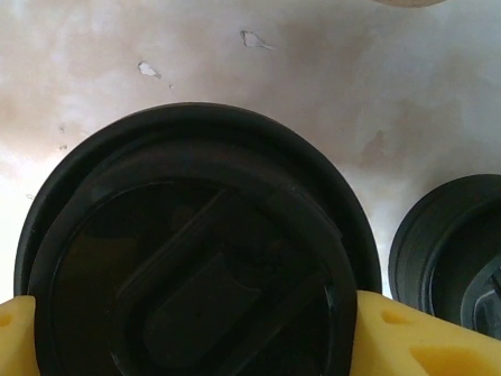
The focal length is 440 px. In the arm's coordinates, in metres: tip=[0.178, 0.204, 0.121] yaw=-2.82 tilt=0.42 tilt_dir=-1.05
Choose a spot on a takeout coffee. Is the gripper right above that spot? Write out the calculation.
Takeout coffee: at (198, 275)
Spot straight below the gripper: (195, 323)
Offset right in the picture ≈ 0.001 m
Offset up in the picture ≈ 0.012 m
Picture right, in the arm's axes = (cos(yaw), sin(yaw)) = (cos(-2.82), sin(-2.82)) = (-0.949, -0.316)
Picture up, in the arm's axes = (-sin(yaw), cos(yaw)) = (0.316, -0.949)
Move = offset right × picture right + offset up × picture up = 0.001 × (-0.949, -0.316) + 0.012 × (0.316, -0.949) = (0.003, -0.012) m
Goal = tip + move = (0.178, 0.204) + (0.003, -0.012) = (0.181, 0.192) m
Length of the move = √(0.003² + (-0.012)²) = 0.012 m
Lined up (within 0.02 m)? 0.012 < 0.02, so yes
